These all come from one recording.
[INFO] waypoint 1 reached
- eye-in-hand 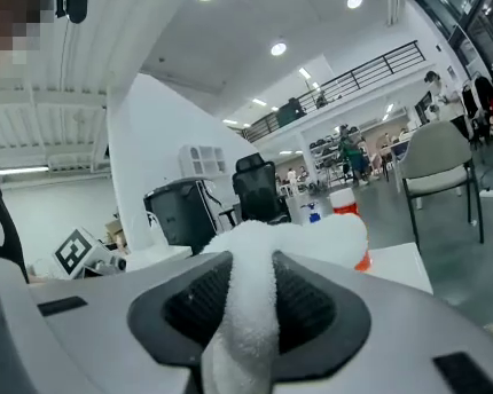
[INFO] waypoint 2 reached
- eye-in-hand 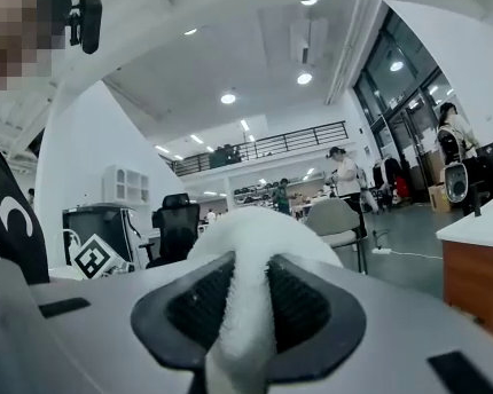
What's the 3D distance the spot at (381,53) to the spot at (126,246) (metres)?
about 6.78 m
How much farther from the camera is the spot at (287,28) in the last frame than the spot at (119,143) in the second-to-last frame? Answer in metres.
1.83 m
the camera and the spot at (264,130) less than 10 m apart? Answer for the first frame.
yes
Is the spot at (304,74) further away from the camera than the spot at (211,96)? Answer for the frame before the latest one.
no
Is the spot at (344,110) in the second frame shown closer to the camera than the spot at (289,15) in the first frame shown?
no
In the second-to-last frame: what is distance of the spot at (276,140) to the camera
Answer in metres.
about 6.61 m
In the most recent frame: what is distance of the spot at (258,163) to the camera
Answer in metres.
about 6.65 m
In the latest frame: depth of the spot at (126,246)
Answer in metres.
about 1.57 m
